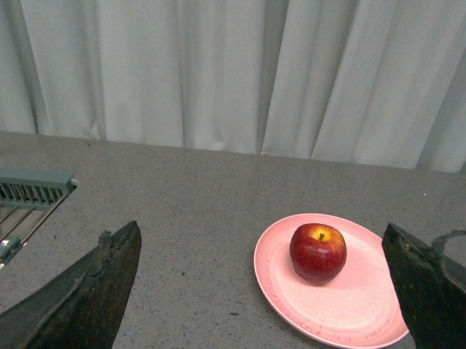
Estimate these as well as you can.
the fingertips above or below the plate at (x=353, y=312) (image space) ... Above.
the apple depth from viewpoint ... 38 centimeters.
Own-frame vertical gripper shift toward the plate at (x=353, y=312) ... Down.
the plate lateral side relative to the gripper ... Right.
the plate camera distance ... 38 centimeters.
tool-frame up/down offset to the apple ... Down: 20 centimeters.
